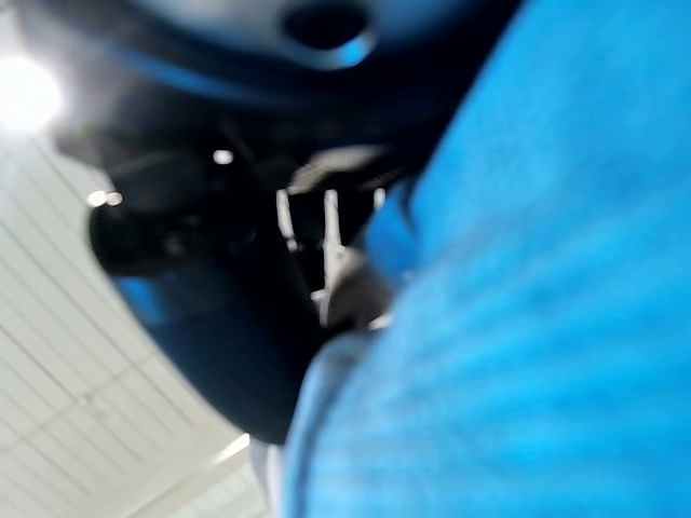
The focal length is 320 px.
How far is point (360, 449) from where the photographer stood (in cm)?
6.8

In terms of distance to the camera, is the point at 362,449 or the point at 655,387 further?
the point at 362,449

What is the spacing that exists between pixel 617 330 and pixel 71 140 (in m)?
0.095

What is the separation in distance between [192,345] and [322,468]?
0.039 m

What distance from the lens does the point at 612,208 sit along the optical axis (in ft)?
0.155

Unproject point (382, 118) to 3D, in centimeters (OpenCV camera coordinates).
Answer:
(0.7, -2.9, 6.3)

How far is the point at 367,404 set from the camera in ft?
0.229

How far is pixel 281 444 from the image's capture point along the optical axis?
0.082 meters

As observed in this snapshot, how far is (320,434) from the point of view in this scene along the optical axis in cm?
7.3

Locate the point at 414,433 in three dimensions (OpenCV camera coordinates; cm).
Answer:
(1.4, 3.2, 6.4)

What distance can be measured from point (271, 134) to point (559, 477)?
0.246 ft

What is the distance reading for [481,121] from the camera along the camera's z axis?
0.058m

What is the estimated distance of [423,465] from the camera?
62mm

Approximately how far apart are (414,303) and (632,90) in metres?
0.047

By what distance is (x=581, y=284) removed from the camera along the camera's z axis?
2.02 inches

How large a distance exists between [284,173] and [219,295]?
27 millimetres

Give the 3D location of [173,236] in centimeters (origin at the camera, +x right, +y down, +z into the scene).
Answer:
(-3.1, -0.6, 5.9)

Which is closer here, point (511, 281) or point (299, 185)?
point (511, 281)

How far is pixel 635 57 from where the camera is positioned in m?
0.043
